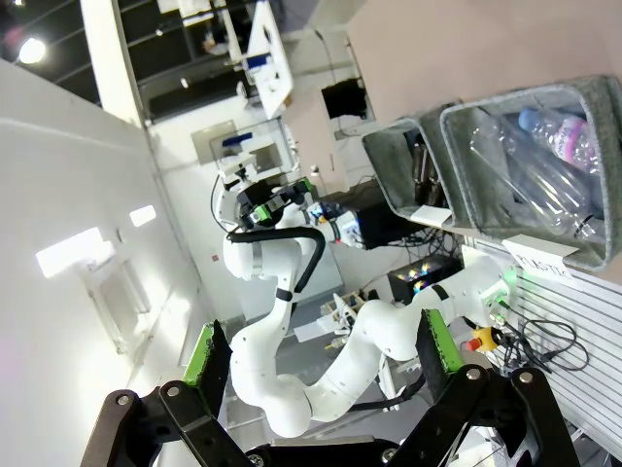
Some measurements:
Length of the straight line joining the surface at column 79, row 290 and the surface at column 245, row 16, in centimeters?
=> 421cm.
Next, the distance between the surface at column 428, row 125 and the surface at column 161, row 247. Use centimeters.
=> 419cm.
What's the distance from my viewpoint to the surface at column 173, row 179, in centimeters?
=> 518cm.
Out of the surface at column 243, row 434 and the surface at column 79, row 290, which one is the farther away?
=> The surface at column 243, row 434.
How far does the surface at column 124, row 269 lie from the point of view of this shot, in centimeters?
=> 293cm.
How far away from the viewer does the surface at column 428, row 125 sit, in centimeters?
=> 58cm.
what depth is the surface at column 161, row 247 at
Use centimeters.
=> 420cm.
